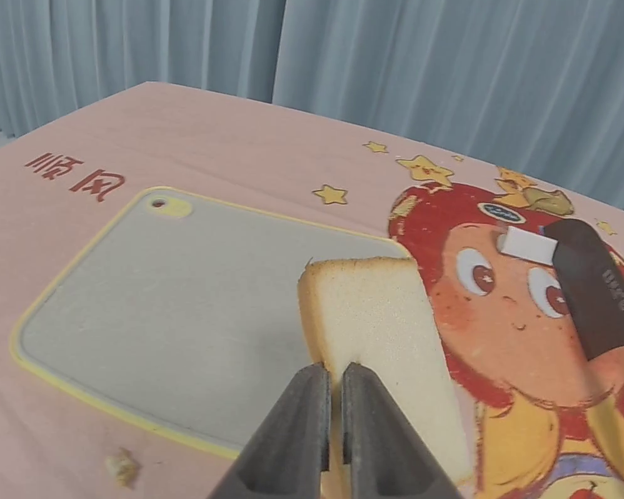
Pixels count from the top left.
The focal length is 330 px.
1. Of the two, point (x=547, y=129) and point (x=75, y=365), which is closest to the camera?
Point (x=75, y=365)
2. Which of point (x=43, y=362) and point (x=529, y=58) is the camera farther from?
Point (x=529, y=58)
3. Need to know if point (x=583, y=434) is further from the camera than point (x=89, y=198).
No
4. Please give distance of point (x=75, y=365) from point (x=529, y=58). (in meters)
1.079 metres
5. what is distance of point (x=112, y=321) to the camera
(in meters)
0.195 metres
